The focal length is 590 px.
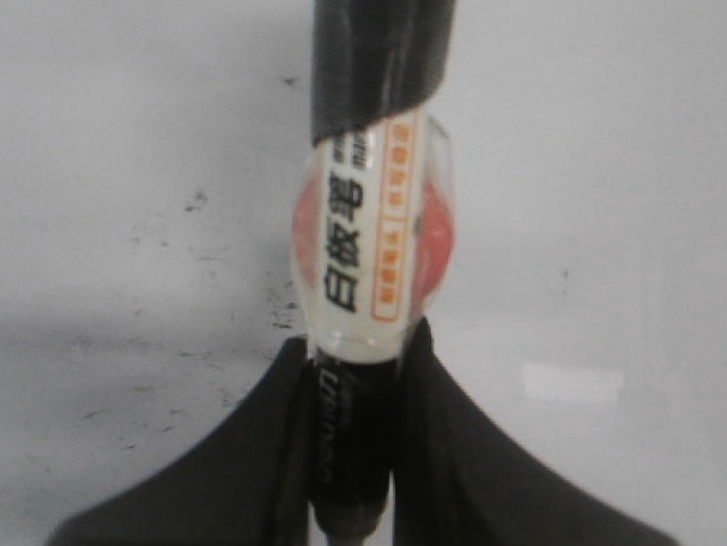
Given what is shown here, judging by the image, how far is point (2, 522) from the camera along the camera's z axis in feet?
0.707

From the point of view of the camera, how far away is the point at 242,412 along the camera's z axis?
92mm

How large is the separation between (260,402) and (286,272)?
7.4cm

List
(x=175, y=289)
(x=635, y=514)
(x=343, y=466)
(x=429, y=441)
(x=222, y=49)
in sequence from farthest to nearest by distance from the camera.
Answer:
(x=635, y=514) > (x=175, y=289) > (x=222, y=49) > (x=343, y=466) > (x=429, y=441)

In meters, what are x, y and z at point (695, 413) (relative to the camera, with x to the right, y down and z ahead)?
(0.104, 0.044, 0.189)

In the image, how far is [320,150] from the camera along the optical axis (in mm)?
92

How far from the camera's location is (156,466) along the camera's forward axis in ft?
0.661

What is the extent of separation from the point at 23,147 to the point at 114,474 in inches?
4.50

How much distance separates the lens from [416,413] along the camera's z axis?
0.319 ft

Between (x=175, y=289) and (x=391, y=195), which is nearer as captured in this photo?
(x=391, y=195)

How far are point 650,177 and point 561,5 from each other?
0.050 meters

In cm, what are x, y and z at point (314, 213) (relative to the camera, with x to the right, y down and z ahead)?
(-0.8, -1.0, 9.7)

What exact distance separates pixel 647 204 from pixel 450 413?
0.316 ft

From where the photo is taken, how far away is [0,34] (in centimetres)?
13.6

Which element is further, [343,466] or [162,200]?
[162,200]

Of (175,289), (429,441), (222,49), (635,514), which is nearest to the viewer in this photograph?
(429,441)

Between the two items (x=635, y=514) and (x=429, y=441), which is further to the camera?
(x=635, y=514)

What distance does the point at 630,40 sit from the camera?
0.136 metres

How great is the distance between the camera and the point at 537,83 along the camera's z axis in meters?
0.140

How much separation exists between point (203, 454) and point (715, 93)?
14.0cm

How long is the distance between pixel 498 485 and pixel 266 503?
0.028 metres

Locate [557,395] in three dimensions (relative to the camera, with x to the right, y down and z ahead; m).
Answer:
(0.060, 0.038, 0.185)

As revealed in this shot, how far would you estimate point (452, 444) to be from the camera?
8.2cm
